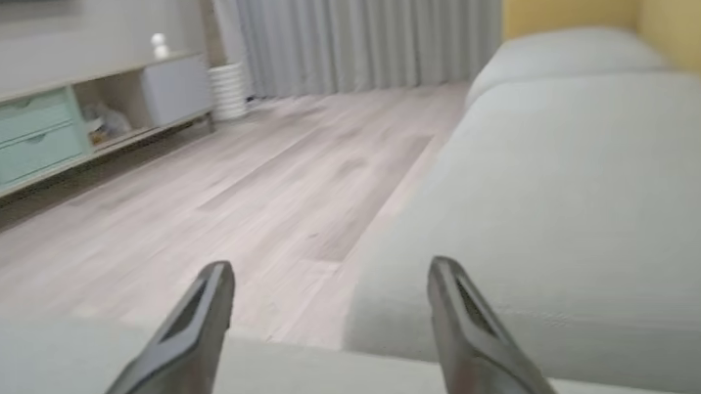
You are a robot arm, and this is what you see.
- Looking at this photo, would you say pixel column 514, row 296 is nearer to the camera than pixel column 480, row 123? Answer in JSON.
- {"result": true}
- Pixel column 146, row 81 — depth in centimetres? Answer in JSON.
- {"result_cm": 251.0}
- What's the z-distance of pixel column 263, row 171 from the camera in centimetres? Answer in JSON.
- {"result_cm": 211.9}
- hey which is further back, pixel column 521, row 260 or pixel column 678, row 86
Answer in JSON.
- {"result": "pixel column 678, row 86"}
- Pixel column 146, row 81 is how far from pixel column 384, row 273 in centimetres? Answer in JSON.
- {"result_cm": 236.1}
- What depth does the camera see pixel column 384, row 273 at in centimetres? Answer in JSON.
- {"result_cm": 53.9}
- Could you tell me how far apart pixel column 678, row 86 and pixel column 521, row 260 really are in centimetres? Answer in JSON.
- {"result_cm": 82.7}
